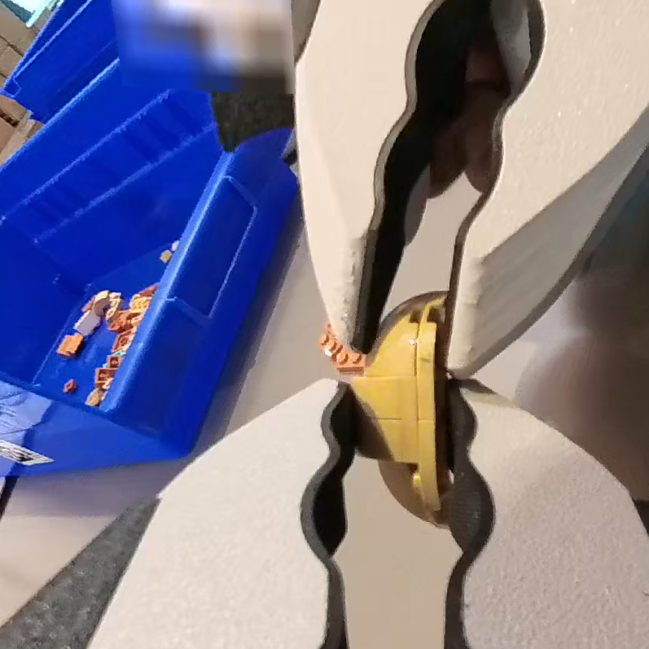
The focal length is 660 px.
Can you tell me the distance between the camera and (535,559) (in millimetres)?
77

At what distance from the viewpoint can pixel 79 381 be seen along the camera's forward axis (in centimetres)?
47.3

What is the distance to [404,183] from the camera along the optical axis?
13.2 centimetres

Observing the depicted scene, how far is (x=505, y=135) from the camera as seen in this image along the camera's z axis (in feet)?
0.382

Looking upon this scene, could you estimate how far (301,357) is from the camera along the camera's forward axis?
305 mm

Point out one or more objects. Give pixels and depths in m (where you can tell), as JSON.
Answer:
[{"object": "small gold-tan lego assembly", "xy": [401, 414], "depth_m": 0.119}, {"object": "tiny orange brick", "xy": [342, 353]}]

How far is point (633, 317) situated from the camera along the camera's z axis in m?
0.190

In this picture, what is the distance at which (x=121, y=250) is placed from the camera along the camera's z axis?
540mm
